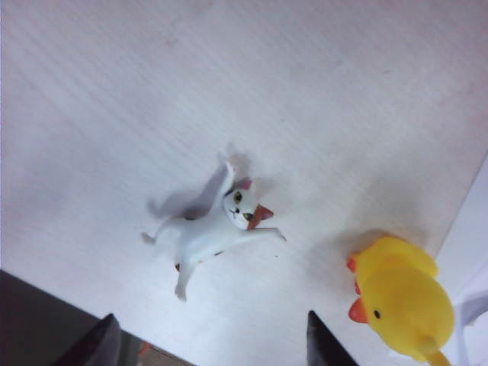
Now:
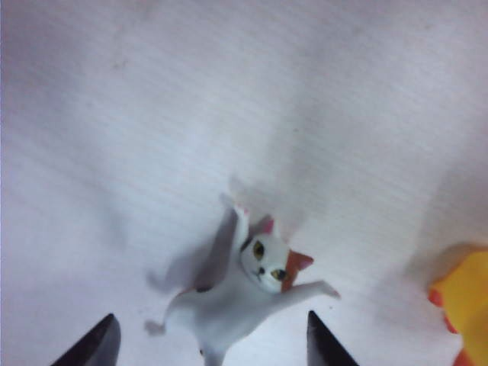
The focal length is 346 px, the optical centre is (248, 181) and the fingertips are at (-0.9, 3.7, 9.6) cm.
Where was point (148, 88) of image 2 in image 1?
[186, 64]
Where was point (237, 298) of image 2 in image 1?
[215, 227]
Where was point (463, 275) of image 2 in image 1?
[373, 250]
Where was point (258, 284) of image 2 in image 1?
[232, 219]
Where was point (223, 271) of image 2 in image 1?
[208, 208]
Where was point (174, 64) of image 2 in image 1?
[209, 52]
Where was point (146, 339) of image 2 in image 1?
[140, 244]
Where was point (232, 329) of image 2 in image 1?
[206, 249]
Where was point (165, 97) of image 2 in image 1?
[196, 73]
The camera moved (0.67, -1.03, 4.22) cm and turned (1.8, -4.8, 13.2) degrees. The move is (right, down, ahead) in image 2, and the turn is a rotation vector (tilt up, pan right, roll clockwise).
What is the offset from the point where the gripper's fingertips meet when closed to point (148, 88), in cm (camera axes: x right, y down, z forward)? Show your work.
Same point in image 1: (186, 64)
Lens distortion: small
Without the rotation = (186, 64) rotated by (-1.8, 4.8, -13.2) degrees = (193, 91)
Disparity in x = 193 - 148 = 45 px
Pixels from centre = 193 - 248 = -55 px
Depth = (focal length × move right - pixels from centre × move ahead) / disparity = (346 × 0.67 - (-55) × 4.22) / 45 = (231.82 - (-232.1)) / 45 = 463.92 / 45 = 10.3 cm
Right of the camera = (x - centre x) × depth / focal length = (148 - 248) × 10.3 / 346 = -3.0 cm
Down from the camera = (y - centre y) × depth / focal length = (88 - 181) × 10.3 / 346 = -2.8 cm
Offset = (right, down, depth) - fingertips = (-3.0, -2.8, 10.3) - (-0.9, 3.7, 9.6) = (-2.1, -6.5, 0.7) cm
Is that point where the fingertips would close? no
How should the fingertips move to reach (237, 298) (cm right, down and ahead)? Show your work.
Same point in image 1: (215, 227)
Lens distortion: small
Without the rotation = (215, 227) rotated by (-1.8, 4.8, -13.2) degrees = (256, 241)
Disparity in y = 241 - 298 = -57 px
Pixels from centre = 241 - 181 = 60 px
Depth = (focal length × move down - pixels from centre × move ahead) / disparity = (346 × (-1.03) - 60 × 4.22) / (-57) = (-356.38 - 253.2) / (-57) = -609.58 / (-57) = 10.7 cm
Right of the camera = (x - centre x) × depth / focal length = (237 - 248) × 10.7 / 346 = -0.3 cm
Down from the camera = (y - centre y) × depth / focal length = (298 - 181) × 10.7 / 346 = 3.6 cm
Offset = (right, down, depth) - fingertips = (-0.3, 3.6, 10.7) - (-0.9, 3.7, 9.6) = (0.6, -0.1, 1.1) cm
Is that point where the fingertips would close? maybe
